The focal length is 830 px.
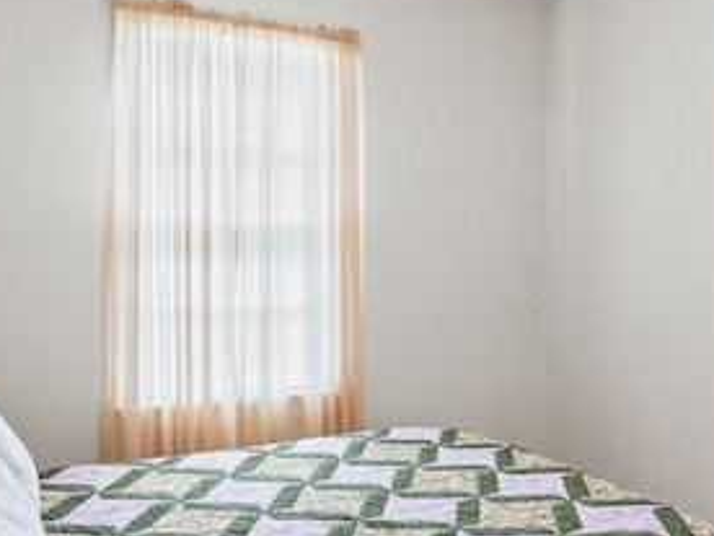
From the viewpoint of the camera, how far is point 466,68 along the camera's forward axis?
4099 mm

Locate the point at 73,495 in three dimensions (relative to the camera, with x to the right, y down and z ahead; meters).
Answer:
(-0.84, 0.69, 2.61)

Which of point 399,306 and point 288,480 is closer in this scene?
point 288,480

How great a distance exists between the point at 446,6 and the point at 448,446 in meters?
2.19

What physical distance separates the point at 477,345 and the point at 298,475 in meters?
1.57

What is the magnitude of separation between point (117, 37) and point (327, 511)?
209 centimetres

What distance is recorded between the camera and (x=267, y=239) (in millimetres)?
3644

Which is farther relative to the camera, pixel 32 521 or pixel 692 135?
pixel 692 135

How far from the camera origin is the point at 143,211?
11.4ft

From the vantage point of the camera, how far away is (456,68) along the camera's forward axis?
4.08m

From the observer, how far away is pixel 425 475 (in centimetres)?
268

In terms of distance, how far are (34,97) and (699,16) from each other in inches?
104

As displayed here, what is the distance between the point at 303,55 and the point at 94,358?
1543 millimetres

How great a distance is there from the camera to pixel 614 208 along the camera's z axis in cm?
375

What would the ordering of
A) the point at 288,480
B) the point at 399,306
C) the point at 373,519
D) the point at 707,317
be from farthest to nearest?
the point at 399,306, the point at 707,317, the point at 288,480, the point at 373,519

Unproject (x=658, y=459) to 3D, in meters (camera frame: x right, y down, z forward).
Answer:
(1.32, 0.84, 3.47)

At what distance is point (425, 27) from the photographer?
402 centimetres

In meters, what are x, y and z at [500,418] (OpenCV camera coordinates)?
(0.74, 0.76, 4.13)

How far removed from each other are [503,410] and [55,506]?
2.28 meters

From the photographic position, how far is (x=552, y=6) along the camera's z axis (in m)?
4.23

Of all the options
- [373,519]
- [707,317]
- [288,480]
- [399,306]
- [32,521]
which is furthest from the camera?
[399,306]

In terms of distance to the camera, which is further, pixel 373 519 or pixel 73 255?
pixel 73 255

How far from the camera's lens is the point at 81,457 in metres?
3.40
